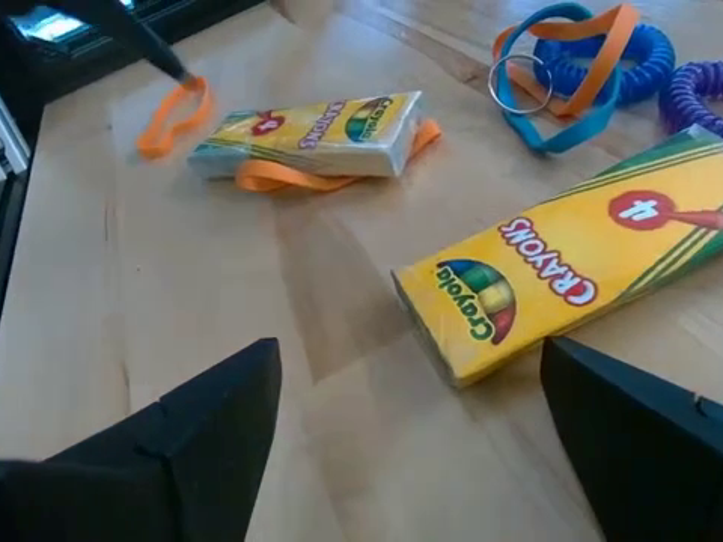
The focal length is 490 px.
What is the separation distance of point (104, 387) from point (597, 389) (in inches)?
5.52

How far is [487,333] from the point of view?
0.356ft

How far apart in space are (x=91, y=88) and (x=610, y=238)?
38.3 centimetres

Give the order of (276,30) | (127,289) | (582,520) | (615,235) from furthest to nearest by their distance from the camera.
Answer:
(276,30) → (127,289) → (615,235) → (582,520)

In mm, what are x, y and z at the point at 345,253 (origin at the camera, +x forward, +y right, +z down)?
(159, -5, -6)

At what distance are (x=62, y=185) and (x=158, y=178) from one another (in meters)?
0.068

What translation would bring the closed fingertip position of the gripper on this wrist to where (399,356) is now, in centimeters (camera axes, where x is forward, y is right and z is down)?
(1.8, -0.4, 0.4)

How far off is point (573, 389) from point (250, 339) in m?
0.092

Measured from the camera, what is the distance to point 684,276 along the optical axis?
0.116m

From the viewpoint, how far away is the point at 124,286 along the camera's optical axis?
0.607 feet

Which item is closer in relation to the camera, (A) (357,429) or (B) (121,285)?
(A) (357,429)

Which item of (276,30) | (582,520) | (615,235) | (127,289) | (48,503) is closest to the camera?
(48,503)

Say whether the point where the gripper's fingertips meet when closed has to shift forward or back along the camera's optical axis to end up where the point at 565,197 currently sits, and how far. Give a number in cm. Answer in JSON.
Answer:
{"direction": "forward", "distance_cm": 1.8}

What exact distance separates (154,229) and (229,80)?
12.9 cm

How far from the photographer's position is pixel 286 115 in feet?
0.668

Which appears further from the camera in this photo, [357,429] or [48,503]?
[357,429]

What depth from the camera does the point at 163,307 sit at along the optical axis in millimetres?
169

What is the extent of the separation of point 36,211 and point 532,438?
0.848 feet

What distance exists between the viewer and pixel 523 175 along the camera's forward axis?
6.22 inches

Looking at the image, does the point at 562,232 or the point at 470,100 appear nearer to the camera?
the point at 562,232

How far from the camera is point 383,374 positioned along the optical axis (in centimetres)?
12.5

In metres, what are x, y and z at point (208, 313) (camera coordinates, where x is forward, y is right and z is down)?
(0.161, -0.050, 0.014)

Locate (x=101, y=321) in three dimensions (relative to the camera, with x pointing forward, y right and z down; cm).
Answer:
(17.5, -9.2, 1.8)

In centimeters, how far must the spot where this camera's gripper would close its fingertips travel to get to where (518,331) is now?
2.1

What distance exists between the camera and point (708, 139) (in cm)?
12.7

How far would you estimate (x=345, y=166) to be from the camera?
0.576 feet

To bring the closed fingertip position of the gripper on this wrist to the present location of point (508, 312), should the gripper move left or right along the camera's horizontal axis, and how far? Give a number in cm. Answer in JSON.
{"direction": "right", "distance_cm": 1.9}
